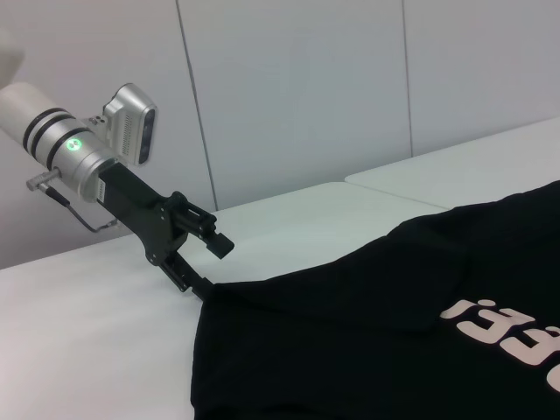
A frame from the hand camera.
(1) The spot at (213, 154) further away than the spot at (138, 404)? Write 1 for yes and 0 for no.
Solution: 1
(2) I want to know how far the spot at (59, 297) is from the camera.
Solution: Roughly 58.6 centimetres from the viewpoint.
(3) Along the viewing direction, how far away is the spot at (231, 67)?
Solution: Estimated at 84.2 centimetres.
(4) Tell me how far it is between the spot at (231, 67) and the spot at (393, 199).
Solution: Roughly 33.1 centimetres.
